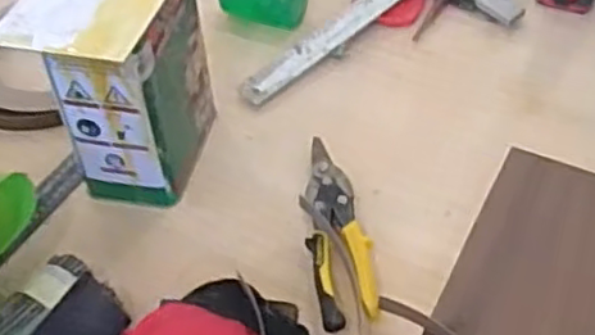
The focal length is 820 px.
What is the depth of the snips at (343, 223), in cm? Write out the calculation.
Opposite edges: (314, 138), (373, 320)
Physical size ≈ 18.8 cm
Size in the image = √((373 - 314)² + (320 - 138)²) = 191 px
Distance from the camera = focal length × physical size / size in the image = 820 × 18.8 / 191 = 80.7 cm
